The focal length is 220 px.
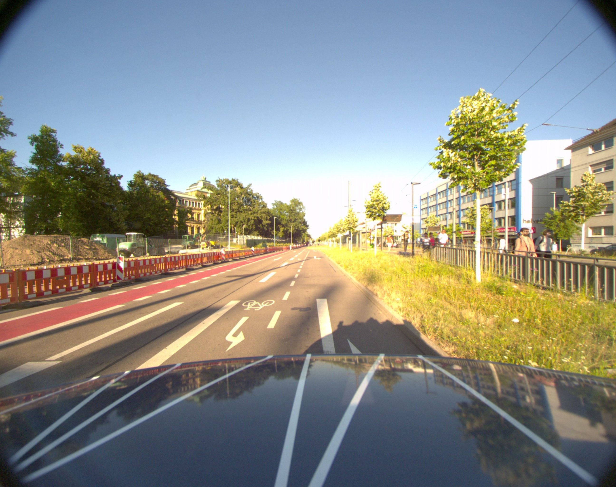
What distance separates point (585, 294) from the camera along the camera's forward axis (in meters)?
4.28

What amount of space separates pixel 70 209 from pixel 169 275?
3232cm

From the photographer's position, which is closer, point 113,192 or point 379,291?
point 379,291

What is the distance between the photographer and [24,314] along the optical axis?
6015 millimetres

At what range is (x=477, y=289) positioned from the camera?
5.61 m

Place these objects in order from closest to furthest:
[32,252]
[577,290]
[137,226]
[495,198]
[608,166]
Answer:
[577,290] → [32,252] → [608,166] → [137,226] → [495,198]

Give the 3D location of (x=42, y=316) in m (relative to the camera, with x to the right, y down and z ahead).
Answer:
(-7.19, 1.89, 5.83)

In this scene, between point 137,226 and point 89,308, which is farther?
point 137,226

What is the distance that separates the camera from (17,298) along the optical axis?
7621mm

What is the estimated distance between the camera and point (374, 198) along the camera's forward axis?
596 inches

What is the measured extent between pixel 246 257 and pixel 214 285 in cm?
1896

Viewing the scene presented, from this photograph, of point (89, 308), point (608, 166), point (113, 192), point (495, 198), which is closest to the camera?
point (89, 308)

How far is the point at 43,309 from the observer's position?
255 inches

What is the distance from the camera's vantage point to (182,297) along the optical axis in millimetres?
7346

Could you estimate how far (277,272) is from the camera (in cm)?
1279

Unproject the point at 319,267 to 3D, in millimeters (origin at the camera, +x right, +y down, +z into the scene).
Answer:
(708, 1441, 14524)

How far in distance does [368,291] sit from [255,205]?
7215 centimetres

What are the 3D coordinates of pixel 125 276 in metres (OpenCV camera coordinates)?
(-8.39, 1.37, 9.85)

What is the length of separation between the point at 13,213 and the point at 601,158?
292 ft

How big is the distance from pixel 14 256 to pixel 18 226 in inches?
1686

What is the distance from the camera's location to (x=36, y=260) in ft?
46.7

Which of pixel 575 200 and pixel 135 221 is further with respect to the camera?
pixel 135 221

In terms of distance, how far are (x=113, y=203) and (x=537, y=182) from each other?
2949 inches
